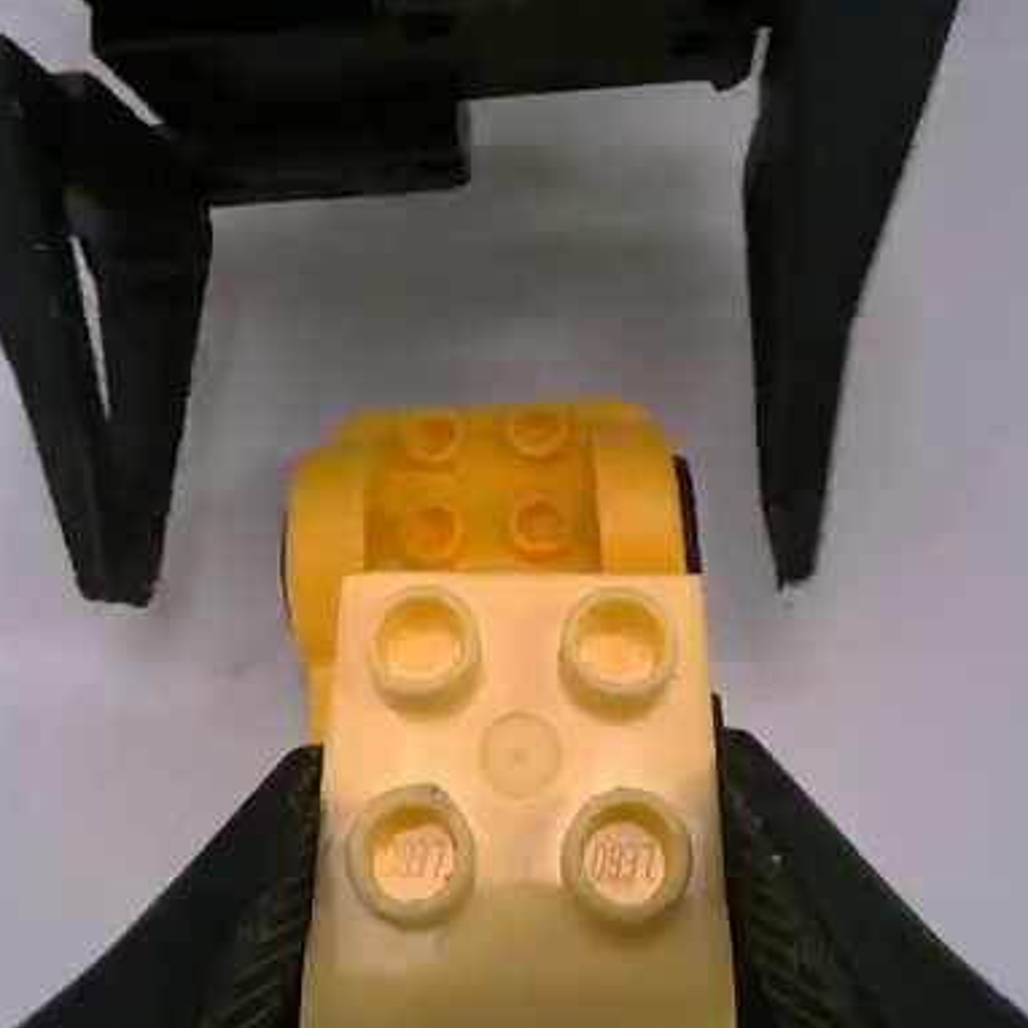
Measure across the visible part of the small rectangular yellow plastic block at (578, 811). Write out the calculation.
Actual size: about 3.1 cm
Edge pixels: (324, 811), (717, 811)
Apparent size = 717 - 324 = 393 px
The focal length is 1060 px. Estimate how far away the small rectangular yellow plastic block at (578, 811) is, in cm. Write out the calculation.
Depth = focal length * actual size / apparent size = 1060 * 3.1 / 393 = 8.4 cm
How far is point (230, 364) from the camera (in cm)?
20.1
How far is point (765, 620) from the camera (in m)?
0.167
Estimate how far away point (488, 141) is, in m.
0.229
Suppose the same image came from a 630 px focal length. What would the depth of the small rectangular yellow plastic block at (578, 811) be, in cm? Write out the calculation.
Depth = focal length * actual size / apparent size = 630 * 3.1 / 393 = 5.0 cm
